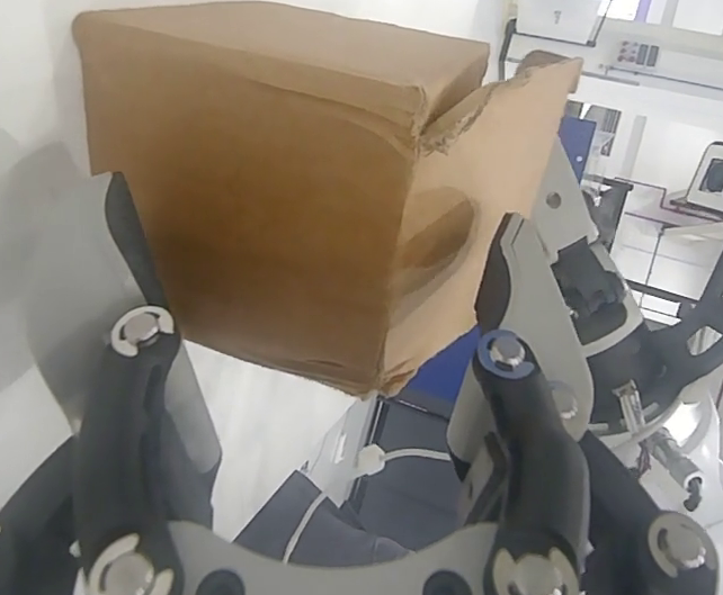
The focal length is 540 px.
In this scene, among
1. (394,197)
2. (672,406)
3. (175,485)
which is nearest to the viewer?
(175,485)

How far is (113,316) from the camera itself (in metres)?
0.091

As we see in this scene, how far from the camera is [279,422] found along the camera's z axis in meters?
0.353

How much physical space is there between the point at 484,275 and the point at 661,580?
2.44 inches

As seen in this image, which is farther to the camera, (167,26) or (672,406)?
(672,406)

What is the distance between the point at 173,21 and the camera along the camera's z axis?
0.114 metres

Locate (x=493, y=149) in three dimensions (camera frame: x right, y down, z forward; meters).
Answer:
(0.031, -0.035, 0.124)

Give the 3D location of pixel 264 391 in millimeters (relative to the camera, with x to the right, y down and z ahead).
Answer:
(-54, 52, 304)

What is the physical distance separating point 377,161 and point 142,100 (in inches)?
2.10

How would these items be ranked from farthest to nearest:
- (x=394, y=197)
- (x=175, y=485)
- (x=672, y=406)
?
(x=672, y=406) → (x=394, y=197) → (x=175, y=485)

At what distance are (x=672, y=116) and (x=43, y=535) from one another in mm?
6267

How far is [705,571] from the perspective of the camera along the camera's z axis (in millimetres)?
74

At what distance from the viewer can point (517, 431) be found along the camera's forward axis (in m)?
0.082

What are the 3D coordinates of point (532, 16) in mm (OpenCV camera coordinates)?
(1802, -2934, 5335)

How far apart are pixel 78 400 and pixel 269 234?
0.048 meters

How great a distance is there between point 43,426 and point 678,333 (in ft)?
0.849

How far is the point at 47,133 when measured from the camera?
111mm

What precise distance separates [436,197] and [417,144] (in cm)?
1.6

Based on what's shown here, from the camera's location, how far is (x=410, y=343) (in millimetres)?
132

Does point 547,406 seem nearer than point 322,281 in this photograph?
Yes

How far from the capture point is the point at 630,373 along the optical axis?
0.244m

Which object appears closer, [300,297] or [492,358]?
[492,358]

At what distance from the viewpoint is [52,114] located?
110 mm
